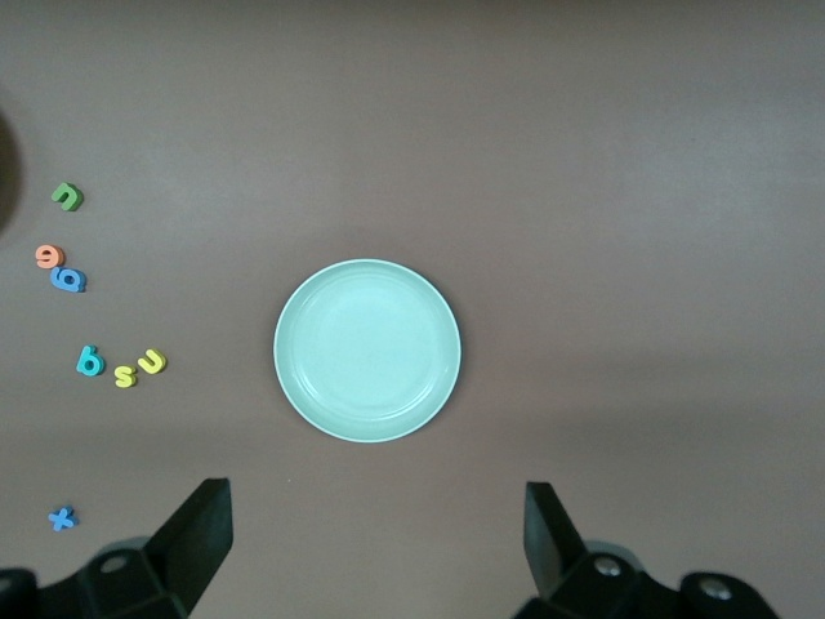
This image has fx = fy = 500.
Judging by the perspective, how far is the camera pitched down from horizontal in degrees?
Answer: 84
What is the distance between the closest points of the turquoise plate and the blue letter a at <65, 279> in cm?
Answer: 22
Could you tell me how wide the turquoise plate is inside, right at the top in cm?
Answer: 19
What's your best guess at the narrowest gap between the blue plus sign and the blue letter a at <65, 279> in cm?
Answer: 25
